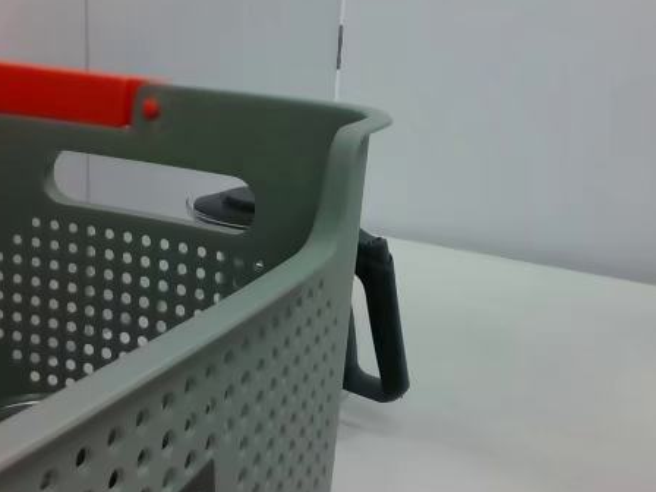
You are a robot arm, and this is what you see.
distance camera to the point at (422, 412) (mm) = 536
range to the point at (347, 317) (mm) = 347
direct distance the point at (652, 66)–the point at (300, 358) (mm) = 615
the point at (300, 358) or the point at (652, 66) farther away = point at (652, 66)
